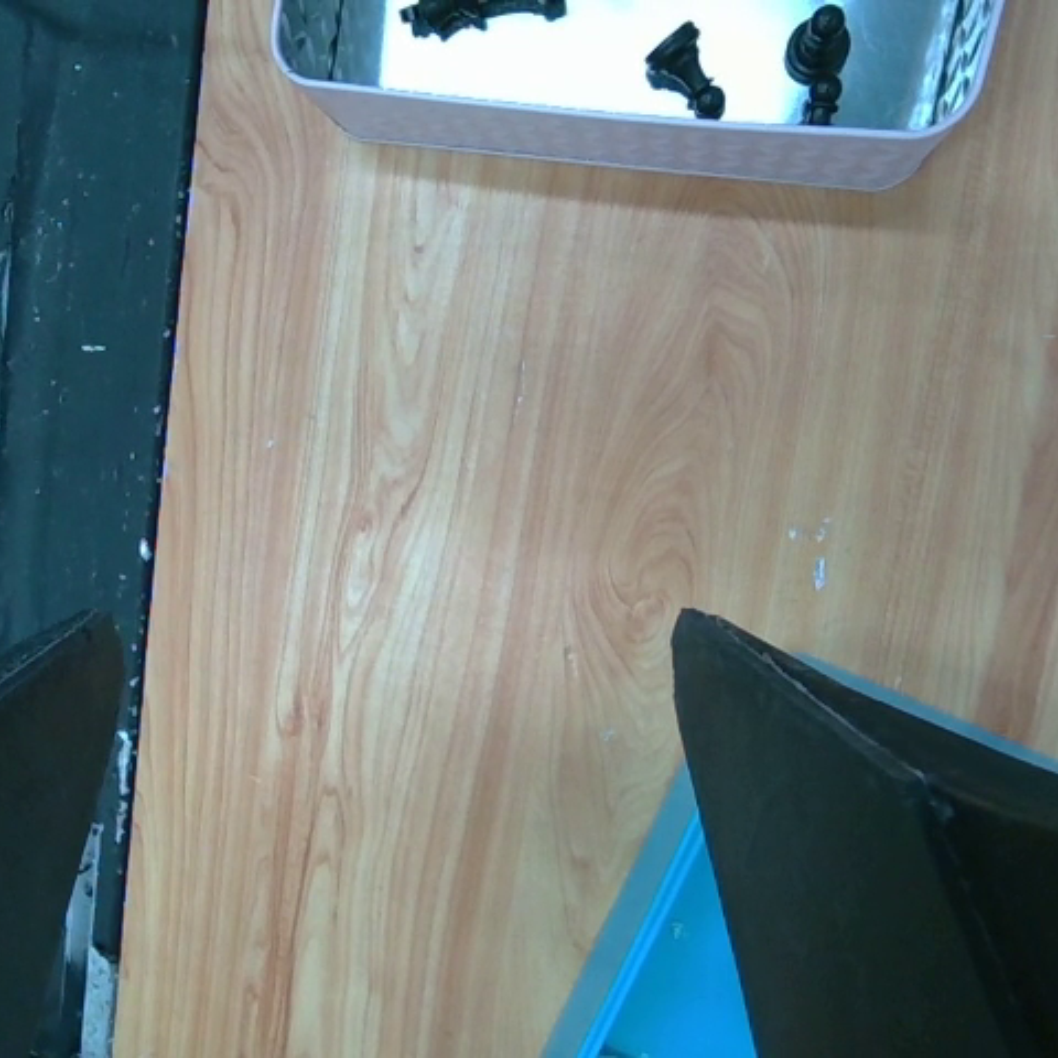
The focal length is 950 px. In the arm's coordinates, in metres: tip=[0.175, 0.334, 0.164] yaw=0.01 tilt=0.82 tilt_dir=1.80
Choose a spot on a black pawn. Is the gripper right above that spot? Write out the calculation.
Black pawn: pixel (675, 71)
Where the gripper would land: (496, 539)
Offset right in the image ≈ 0.052 m
Offset up in the image ≈ 0.132 m
Image right, in the arm's axes = (cos(yaw), sin(yaw)) = (cos(0.01), sin(0.01)) = (1.000, 0.010)
Image up, in the arm's axes = (-sin(yaw), cos(yaw)) = (-0.010, 1.000)
Move = offset right × image right + offset up × image up = 0.052 × (1.000, 0.010) + 0.132 × (-0.010, 1.000) = (0.051, 0.133) m
Target = tip + move = (0.175, 0.334) + (0.051, 0.133) = (0.226, 0.467) m
Length of the move = √(0.051² + 0.133²) = 0.142 m
Lined up (within 0.02 m)? 0.142 ≥ 0.02, so no
